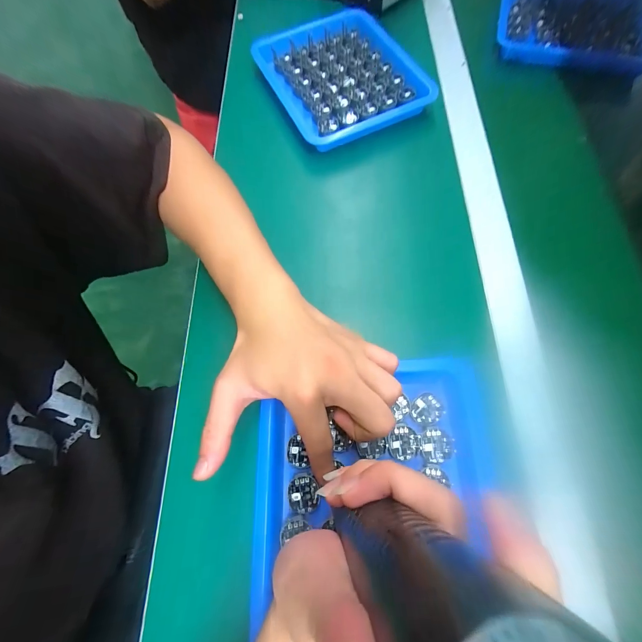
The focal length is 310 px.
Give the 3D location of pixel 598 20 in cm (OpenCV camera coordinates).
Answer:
(41.5, -44.7, 46.5)

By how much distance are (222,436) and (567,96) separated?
702 millimetres

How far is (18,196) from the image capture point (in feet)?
0.621

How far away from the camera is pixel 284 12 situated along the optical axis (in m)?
0.582

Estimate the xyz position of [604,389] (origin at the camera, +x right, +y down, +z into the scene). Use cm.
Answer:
(77.5, 19.0, 81.6)

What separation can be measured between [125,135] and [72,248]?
9.9 centimetres

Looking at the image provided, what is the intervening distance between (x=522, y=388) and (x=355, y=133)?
94.7cm

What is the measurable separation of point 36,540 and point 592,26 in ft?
2.821

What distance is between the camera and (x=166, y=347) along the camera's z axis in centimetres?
110.5

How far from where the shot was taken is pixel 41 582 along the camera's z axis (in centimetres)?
21.2

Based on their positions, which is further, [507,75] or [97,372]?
[507,75]

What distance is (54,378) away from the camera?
218 millimetres

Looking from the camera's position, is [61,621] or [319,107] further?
[319,107]

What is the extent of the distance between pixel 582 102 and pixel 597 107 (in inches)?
1.08

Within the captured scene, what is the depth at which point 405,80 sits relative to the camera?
1.291ft

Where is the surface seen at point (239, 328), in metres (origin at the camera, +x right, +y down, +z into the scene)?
(-0.066, 0.007, 0.254)

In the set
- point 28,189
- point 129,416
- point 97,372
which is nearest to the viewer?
point 28,189

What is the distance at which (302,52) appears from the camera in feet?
1.487

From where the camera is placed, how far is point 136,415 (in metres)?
0.347

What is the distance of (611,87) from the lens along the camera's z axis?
1.575 ft

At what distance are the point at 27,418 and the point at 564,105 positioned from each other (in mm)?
787

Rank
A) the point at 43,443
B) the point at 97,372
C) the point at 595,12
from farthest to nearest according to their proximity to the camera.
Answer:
the point at 595,12 → the point at 97,372 → the point at 43,443

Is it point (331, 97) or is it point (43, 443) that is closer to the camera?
point (43, 443)
